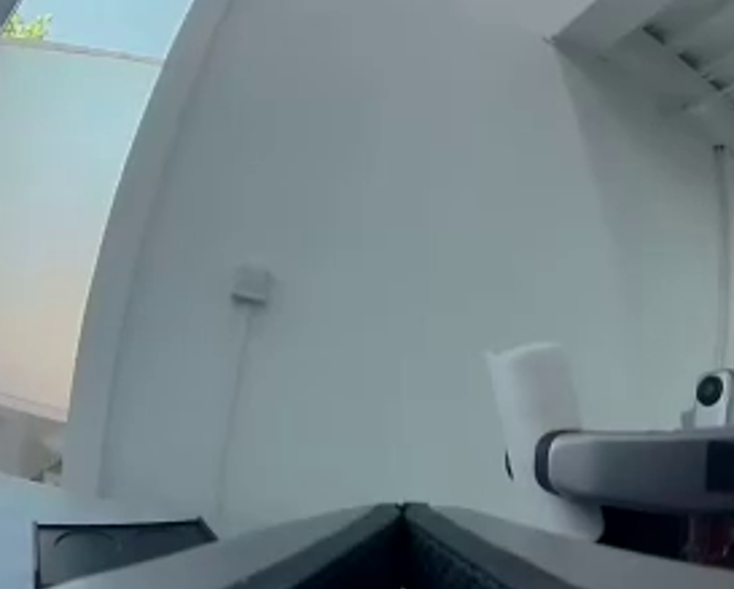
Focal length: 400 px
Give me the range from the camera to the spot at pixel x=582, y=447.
13.5 centimeters
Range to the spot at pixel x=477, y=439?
110.3 centimeters
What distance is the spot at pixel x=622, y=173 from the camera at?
136.4 centimeters
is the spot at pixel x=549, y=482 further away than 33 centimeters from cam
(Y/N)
N
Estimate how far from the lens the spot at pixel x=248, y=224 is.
98.9 centimeters
